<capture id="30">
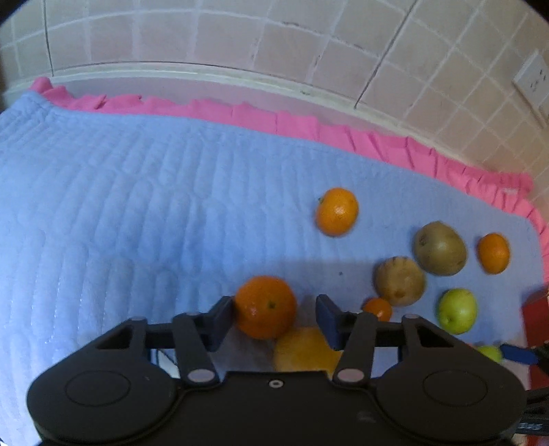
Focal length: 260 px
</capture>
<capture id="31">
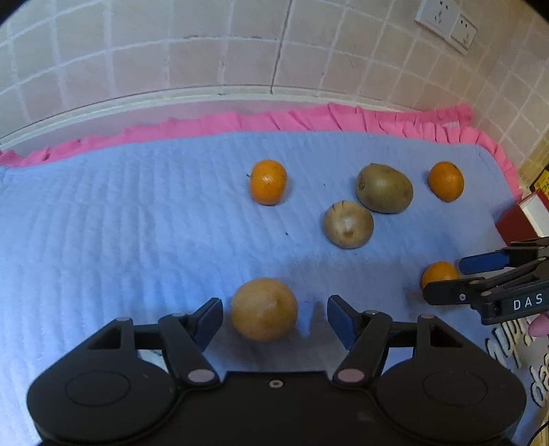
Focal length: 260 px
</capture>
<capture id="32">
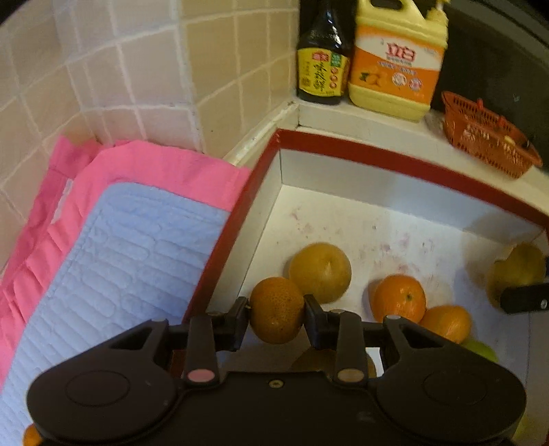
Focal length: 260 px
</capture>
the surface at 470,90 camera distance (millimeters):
317
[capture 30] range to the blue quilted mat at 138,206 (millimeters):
160
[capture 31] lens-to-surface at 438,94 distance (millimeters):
399
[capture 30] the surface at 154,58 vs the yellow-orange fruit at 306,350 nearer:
yellow-orange fruit at 306,350
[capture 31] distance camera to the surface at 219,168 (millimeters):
248
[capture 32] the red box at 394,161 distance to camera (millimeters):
189
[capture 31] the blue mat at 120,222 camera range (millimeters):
182
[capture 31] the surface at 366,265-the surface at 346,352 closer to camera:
surface at 346,352
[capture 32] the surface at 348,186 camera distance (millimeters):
229
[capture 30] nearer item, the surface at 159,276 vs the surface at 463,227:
surface at 159,276
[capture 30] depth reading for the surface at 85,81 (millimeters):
215
